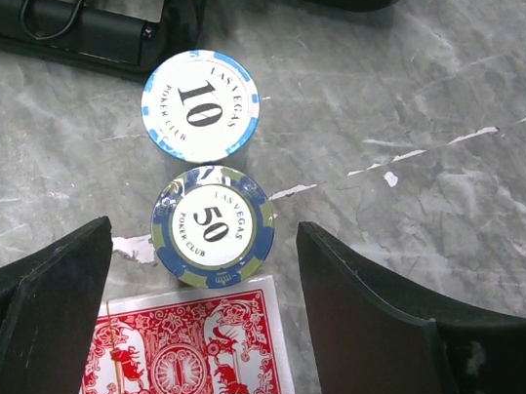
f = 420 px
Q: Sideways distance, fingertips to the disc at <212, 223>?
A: Right 0.4 cm
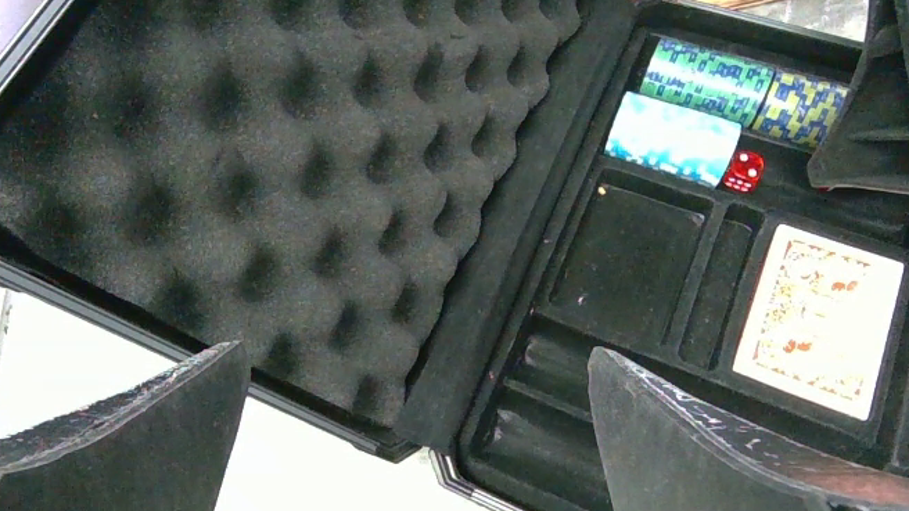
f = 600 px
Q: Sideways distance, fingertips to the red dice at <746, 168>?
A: Right 18.3 cm
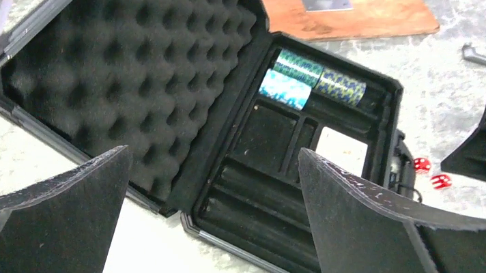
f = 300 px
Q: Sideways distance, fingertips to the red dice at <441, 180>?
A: Right 31.8 cm
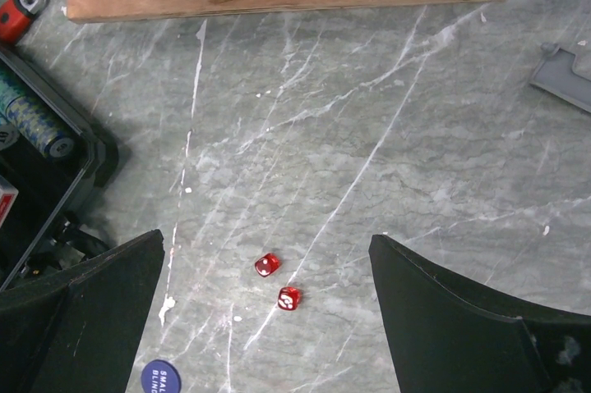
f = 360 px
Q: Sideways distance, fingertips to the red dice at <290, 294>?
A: Right 1.7 cm
